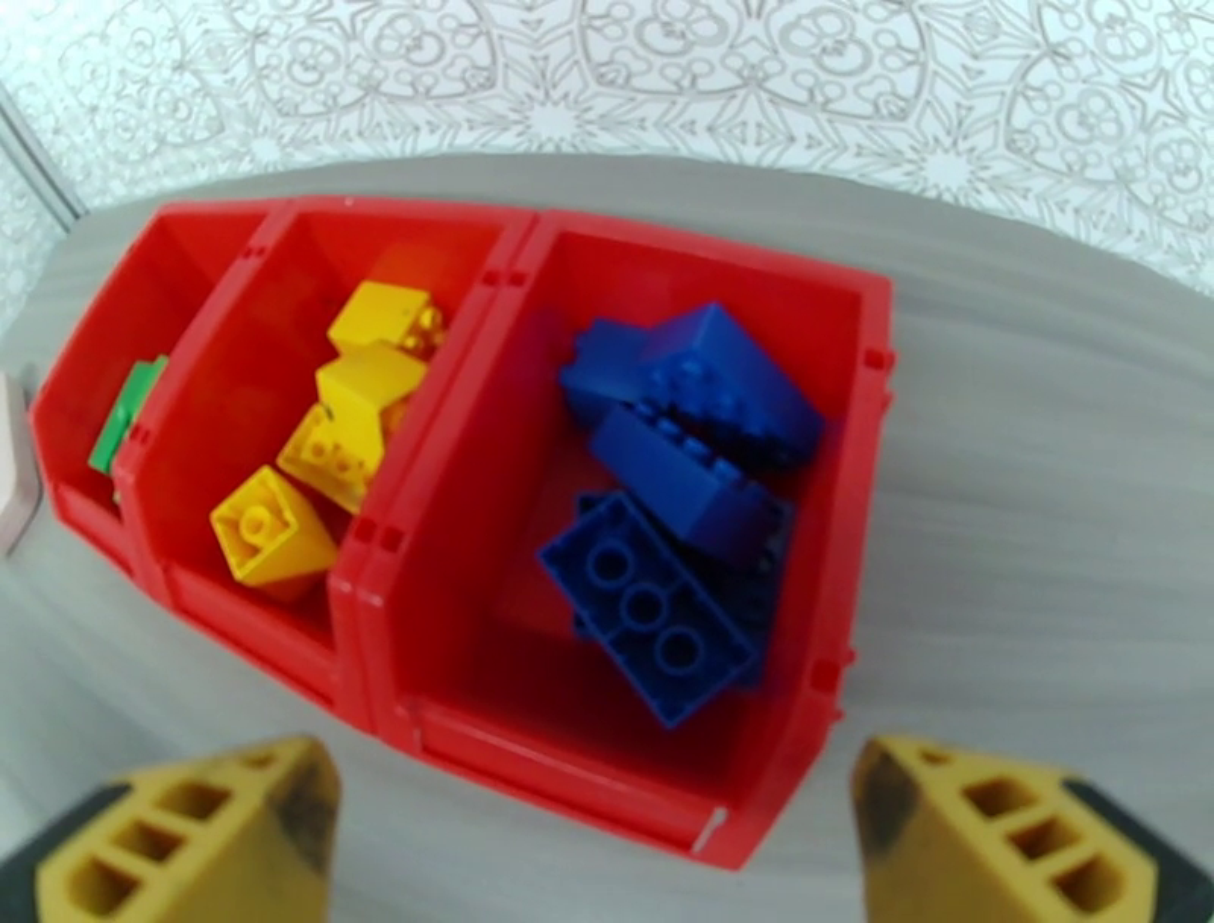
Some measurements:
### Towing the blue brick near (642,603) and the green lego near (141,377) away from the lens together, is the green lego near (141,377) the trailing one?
No.

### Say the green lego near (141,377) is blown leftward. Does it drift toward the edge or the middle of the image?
The edge.

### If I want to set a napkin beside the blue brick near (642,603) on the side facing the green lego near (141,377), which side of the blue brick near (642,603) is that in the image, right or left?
Left.

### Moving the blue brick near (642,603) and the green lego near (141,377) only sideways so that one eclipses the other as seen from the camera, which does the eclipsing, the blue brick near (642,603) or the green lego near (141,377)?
The blue brick.

